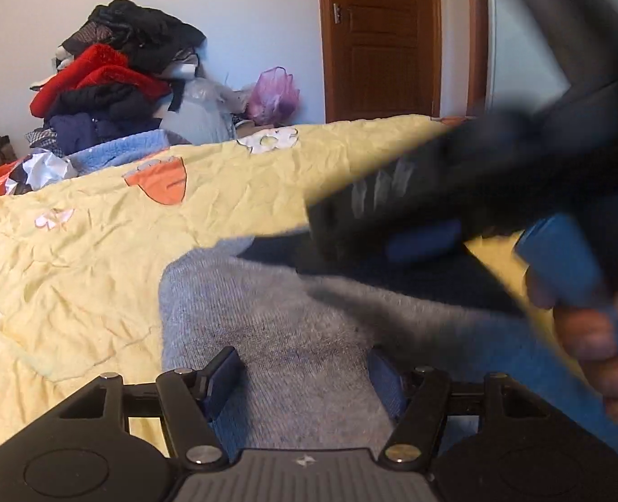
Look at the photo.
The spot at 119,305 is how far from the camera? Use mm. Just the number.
235
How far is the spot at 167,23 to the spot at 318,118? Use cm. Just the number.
119.7
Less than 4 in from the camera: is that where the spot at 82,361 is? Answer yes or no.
no
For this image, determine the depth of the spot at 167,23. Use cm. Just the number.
148.7
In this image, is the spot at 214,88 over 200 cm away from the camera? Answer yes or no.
no
